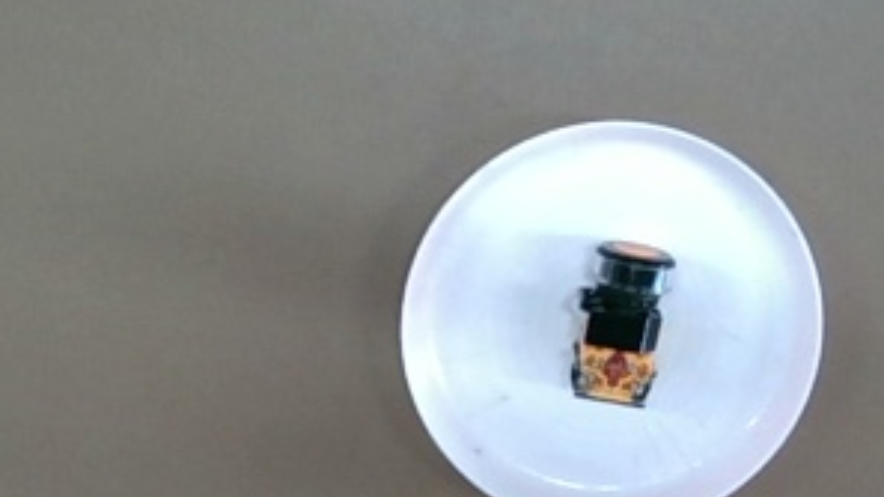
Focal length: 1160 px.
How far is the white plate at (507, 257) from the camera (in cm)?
50.9
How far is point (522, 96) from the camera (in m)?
0.500
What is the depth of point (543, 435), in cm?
53.6
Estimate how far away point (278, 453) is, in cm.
54.8
